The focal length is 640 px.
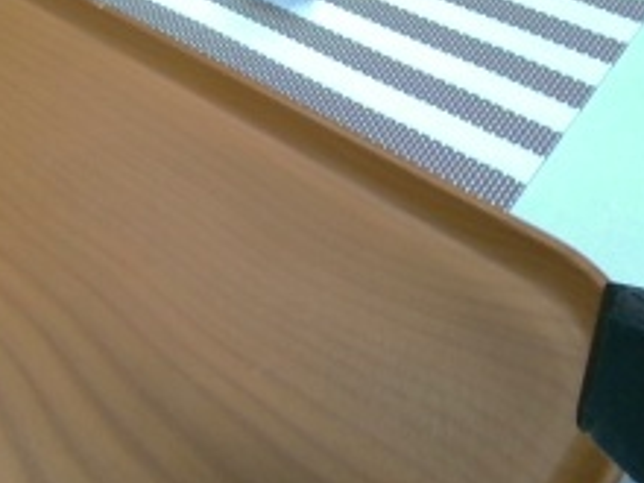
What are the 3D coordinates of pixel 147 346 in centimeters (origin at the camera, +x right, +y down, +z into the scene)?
(-4.3, 2.6, 15.3)

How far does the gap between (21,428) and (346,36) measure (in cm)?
15.8

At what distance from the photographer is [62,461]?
137 millimetres

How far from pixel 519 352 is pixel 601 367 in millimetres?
62

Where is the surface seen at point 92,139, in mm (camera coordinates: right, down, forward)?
(-71, -32, 188)

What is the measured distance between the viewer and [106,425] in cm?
14.2

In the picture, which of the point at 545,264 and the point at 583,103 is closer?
the point at 545,264

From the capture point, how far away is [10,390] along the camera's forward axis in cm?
14.5

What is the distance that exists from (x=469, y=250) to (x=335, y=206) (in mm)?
36

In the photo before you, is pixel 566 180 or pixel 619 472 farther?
pixel 566 180

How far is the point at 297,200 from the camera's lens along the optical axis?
177 millimetres

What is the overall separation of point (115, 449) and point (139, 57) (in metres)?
0.128

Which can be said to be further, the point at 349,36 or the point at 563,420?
the point at 349,36

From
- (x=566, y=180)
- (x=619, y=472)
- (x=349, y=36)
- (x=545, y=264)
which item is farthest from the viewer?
(x=349, y=36)

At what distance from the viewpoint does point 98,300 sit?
0.522ft

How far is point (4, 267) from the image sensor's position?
0.163 meters

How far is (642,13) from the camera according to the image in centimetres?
22.4

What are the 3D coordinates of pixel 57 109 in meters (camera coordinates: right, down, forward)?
(-0.085, -0.043, 0.194)

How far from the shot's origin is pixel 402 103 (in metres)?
0.202

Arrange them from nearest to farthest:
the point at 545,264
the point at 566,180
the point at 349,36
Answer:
the point at 545,264 < the point at 566,180 < the point at 349,36

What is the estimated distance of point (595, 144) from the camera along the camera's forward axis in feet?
0.637

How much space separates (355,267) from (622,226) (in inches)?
2.75

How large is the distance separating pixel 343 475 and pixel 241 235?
66 mm
